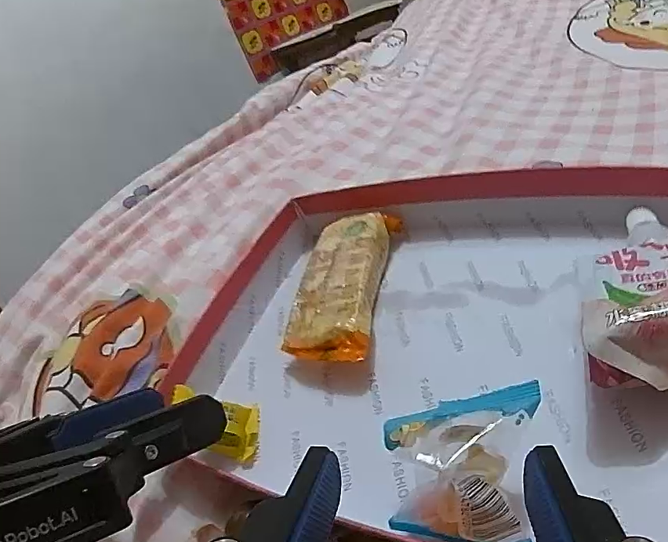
[request] What distance is the orange cracker pack from the camera at (metres)?
[reply] The depth at the orange cracker pack is 0.231 metres.
[request] how far apart the spot at (337, 239) and the spot at (20, 374)
Measure in metres.
[reply] A string stretched from the spot at (337, 239) to the spot at (20, 374) would measure 0.381 metres.
[request] I want to know how far the spot at (481, 242) is from the camera. Measure in metres.
[reply] As far as I can tell, the spot at (481, 242) is 0.239 metres from the camera.
